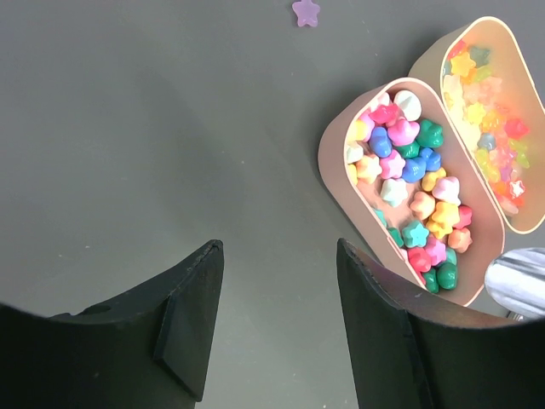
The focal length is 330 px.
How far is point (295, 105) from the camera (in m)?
0.248
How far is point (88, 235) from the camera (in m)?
0.200
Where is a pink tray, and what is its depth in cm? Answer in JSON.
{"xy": [358, 199], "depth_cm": 22.7}
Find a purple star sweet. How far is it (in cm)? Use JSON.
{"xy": [303, 13], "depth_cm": 24.3}
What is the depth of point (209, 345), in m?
0.121
